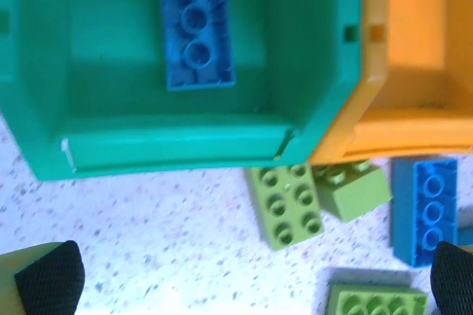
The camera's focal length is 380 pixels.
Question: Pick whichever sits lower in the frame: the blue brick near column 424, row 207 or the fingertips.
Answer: The fingertips.

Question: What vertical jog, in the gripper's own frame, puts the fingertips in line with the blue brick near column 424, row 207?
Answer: Down by 7.1cm.

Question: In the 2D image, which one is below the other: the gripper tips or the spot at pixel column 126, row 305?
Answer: The spot at pixel column 126, row 305.

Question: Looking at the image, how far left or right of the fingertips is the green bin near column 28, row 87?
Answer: Left by 7.1cm.

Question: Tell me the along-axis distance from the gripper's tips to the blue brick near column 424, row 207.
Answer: 10.9cm.

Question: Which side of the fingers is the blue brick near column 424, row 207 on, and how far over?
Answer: Right by 9.8cm.

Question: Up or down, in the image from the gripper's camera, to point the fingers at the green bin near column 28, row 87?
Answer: Up.

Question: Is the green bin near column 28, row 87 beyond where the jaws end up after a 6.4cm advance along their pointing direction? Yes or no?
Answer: No.

